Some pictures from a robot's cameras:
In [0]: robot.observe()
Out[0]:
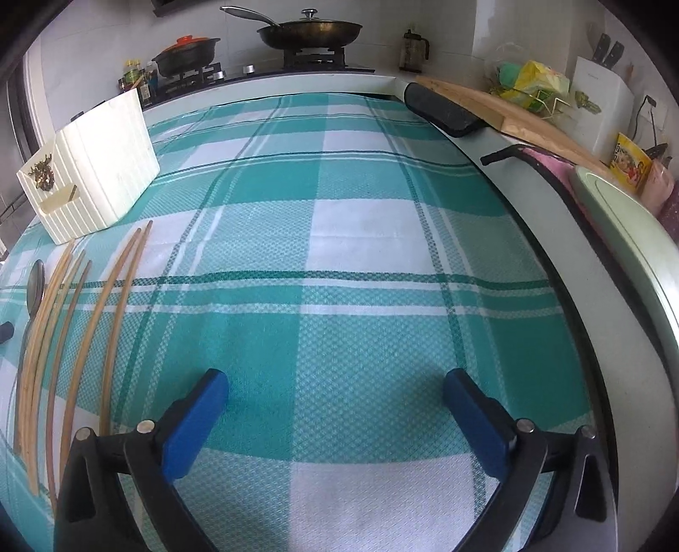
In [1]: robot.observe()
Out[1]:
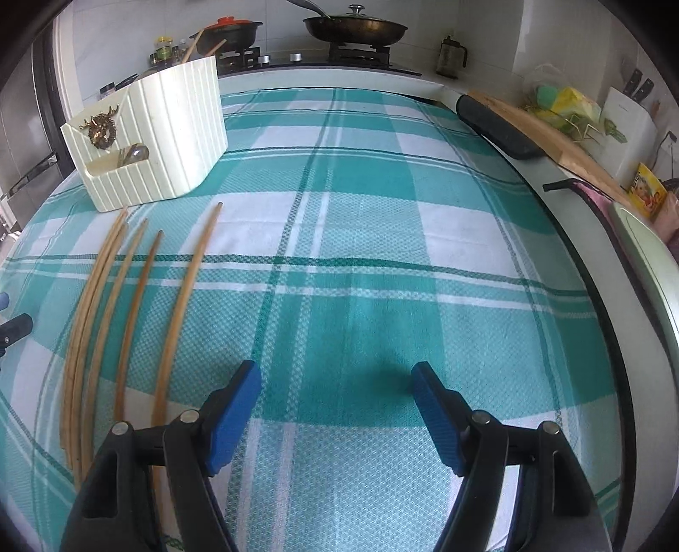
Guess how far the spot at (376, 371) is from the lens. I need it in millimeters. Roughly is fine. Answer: Depth: 122 mm.
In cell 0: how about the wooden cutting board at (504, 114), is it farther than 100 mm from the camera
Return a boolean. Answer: True
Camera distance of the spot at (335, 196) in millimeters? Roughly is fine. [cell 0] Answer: About 194 mm from the camera.
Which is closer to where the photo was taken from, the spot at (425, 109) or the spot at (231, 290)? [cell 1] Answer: Pretty sure it's the spot at (231, 290).
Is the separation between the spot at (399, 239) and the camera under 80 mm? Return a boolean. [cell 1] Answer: False
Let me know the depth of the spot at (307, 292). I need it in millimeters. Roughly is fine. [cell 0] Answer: 139 mm from the camera.
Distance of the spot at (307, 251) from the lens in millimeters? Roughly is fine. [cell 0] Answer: Around 157 mm.
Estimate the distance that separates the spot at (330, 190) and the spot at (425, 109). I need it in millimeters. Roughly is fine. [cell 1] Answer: Roughly 398 mm in a straight line.
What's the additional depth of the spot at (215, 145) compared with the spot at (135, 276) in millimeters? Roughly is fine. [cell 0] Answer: by 138 mm
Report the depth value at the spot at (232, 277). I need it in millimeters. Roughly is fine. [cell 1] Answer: Roughly 152 mm.
